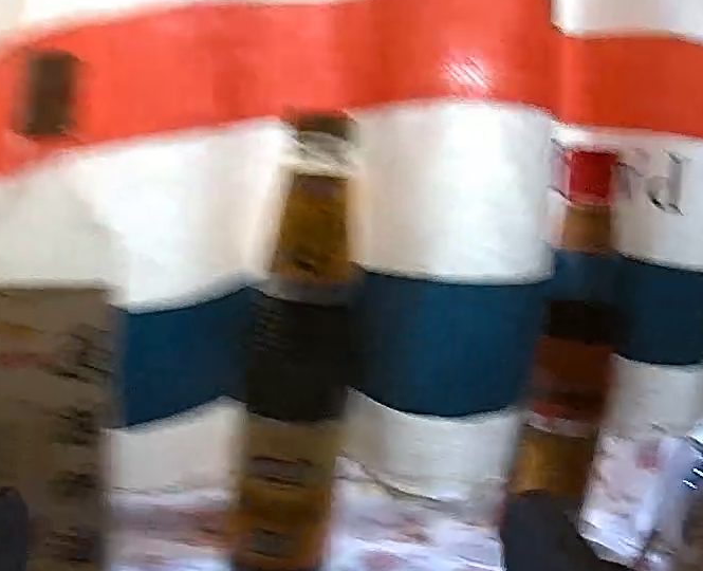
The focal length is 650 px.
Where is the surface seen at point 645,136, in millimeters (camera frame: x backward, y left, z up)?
(-370, -185, 92)

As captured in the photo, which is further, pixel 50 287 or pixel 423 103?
pixel 423 103

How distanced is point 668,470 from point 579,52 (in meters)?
0.293

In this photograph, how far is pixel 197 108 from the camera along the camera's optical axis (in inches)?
11.44

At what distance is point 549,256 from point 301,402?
14.3cm

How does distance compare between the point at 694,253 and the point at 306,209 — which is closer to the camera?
the point at 306,209

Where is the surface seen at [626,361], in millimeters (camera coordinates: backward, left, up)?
(-393, -179, -46)

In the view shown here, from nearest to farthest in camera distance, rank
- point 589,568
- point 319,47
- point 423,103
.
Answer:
1. point 589,568
2. point 423,103
3. point 319,47

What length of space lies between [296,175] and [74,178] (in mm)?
104

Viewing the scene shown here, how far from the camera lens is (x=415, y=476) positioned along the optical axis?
0.996 feet

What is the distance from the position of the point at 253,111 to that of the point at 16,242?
130 millimetres

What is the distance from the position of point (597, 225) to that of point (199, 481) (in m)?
0.281

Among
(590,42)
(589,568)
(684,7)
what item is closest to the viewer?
(589,568)

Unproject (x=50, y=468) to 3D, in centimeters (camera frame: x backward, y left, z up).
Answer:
(-24.3, 12.4, -7.7)

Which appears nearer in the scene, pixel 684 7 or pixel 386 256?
pixel 386 256

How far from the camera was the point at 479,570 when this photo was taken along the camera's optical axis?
358 millimetres

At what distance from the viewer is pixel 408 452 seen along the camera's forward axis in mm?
305

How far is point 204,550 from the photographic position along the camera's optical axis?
0.348m

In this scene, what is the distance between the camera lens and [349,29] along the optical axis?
0.309 metres

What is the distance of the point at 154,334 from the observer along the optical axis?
30.5cm

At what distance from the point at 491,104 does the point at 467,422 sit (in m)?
0.145

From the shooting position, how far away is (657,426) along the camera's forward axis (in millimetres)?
390

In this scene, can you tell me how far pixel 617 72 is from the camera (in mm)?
378
